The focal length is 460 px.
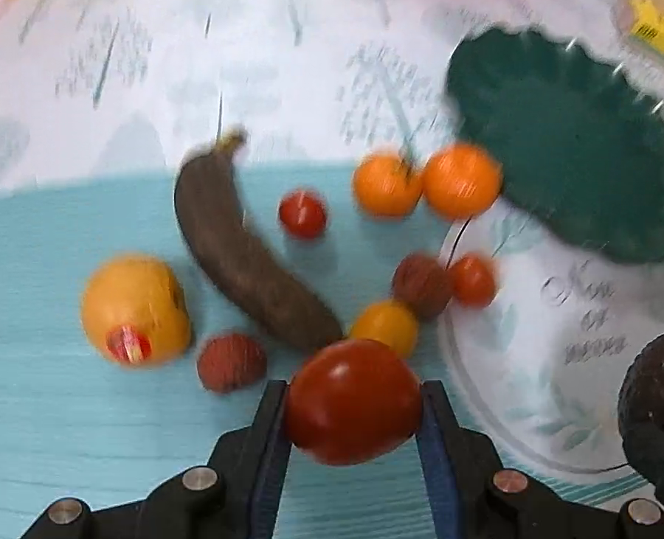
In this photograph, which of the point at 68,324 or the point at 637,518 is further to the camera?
the point at 68,324

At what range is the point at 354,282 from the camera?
24.8 cm

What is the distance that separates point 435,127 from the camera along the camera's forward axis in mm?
307

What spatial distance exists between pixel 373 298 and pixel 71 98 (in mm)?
277

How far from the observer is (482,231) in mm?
271

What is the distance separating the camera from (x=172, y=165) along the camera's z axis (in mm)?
273

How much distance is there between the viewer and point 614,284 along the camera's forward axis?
0.865ft

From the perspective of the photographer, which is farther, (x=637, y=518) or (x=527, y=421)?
(x=527, y=421)

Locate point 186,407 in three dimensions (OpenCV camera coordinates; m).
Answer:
(-0.073, 0.068, 0.210)

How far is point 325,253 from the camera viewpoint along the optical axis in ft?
0.834

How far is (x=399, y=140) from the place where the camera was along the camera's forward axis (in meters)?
0.298

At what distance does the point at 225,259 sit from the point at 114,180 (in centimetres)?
11.6

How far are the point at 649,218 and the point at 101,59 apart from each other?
1.496 ft

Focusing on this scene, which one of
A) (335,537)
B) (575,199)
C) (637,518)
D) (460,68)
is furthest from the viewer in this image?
(460,68)

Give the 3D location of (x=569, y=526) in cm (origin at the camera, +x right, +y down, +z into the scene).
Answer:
(3.9, 4.2, 5.9)

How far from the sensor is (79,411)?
20.1 centimetres

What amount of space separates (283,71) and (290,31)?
5.6cm

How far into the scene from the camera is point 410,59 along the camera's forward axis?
34.1cm

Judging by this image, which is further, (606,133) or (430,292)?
(606,133)

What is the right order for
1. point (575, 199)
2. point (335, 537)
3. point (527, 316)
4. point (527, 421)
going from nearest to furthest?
point (335, 537) < point (527, 421) < point (527, 316) < point (575, 199)

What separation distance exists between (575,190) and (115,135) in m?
0.327

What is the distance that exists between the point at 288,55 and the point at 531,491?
34.1 centimetres

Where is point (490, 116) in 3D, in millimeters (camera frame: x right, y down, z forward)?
(116, -114, 308)
